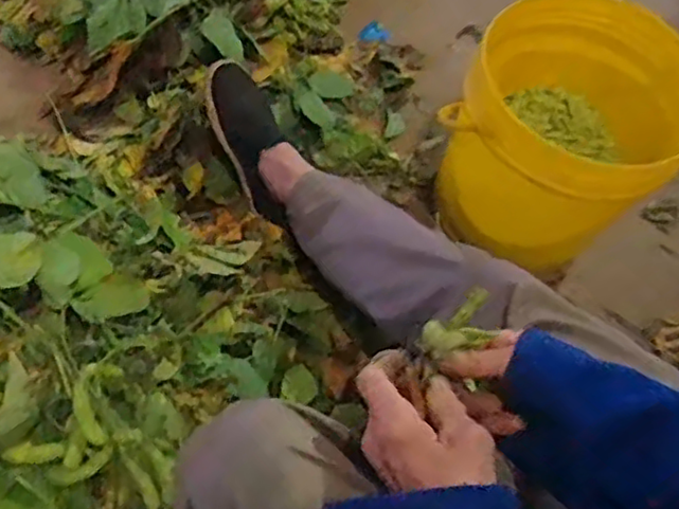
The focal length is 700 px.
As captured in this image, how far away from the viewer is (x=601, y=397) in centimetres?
46.4

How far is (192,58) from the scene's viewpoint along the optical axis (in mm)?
1015

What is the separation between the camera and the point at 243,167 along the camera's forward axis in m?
0.905

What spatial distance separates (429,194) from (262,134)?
25.8 cm

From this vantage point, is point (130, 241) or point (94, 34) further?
point (94, 34)

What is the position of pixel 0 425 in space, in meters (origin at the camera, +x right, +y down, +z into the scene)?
(-0.283, 0.143, 0.563)

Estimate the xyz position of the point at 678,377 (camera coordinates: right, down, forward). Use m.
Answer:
(0.254, 0.093, 0.551)

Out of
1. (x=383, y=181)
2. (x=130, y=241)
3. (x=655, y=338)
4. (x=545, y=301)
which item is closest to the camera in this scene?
(x=545, y=301)

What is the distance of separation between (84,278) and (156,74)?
16.56 inches

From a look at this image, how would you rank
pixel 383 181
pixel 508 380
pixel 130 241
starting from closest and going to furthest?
pixel 508 380 < pixel 130 241 < pixel 383 181

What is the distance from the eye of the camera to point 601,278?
3.230 feet

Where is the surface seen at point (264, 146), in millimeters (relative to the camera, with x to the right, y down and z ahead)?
(-97, -137, 889)

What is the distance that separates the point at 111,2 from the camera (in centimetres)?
94.5

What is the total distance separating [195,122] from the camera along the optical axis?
972 millimetres

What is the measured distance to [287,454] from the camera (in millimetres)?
425

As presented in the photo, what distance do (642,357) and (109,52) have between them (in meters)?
0.758

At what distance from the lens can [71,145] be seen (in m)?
0.966

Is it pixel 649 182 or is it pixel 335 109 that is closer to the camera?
pixel 649 182

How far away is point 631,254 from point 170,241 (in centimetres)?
62.1

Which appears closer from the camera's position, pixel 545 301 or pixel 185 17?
pixel 545 301

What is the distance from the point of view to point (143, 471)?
1.929 ft

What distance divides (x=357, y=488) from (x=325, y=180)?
18.46 inches

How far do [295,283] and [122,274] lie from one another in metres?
0.266
